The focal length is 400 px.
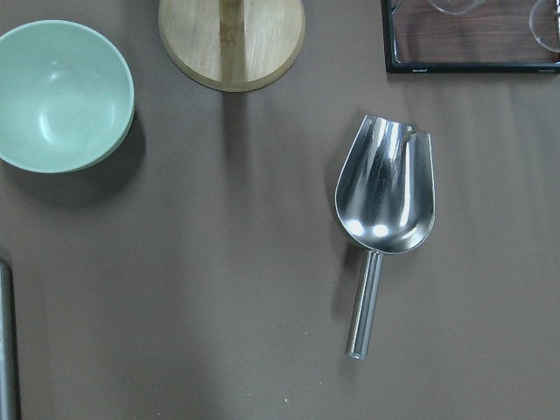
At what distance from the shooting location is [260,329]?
39.2 cm

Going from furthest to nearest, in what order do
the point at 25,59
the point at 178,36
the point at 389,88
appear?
the point at 389,88, the point at 178,36, the point at 25,59

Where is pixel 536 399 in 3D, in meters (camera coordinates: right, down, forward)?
(0.261, 0.195, 0.410)

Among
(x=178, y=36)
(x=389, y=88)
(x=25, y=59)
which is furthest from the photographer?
(x=389, y=88)

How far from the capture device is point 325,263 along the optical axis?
0.405 metres

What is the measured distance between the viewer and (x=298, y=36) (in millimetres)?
417

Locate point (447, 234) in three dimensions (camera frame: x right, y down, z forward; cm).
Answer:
(17.3, 2.7, 42.0)

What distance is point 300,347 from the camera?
1.293 feet

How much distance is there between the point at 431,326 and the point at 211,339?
22.0 cm

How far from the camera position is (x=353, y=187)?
15.28 inches

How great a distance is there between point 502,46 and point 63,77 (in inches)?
18.06

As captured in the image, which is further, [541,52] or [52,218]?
[541,52]

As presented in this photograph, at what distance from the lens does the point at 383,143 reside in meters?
0.409

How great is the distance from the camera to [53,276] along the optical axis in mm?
380

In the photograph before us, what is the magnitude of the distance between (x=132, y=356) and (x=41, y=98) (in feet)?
0.850

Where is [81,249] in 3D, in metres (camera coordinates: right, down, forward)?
(-0.189, 0.039, 0.384)

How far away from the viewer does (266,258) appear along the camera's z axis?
400mm

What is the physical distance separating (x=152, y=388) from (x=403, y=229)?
0.279m

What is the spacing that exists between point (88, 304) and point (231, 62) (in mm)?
272

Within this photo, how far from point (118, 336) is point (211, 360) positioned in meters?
0.090

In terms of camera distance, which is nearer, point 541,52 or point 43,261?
point 43,261

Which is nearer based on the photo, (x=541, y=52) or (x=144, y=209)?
(x=144, y=209)

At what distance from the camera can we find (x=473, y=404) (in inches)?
15.90
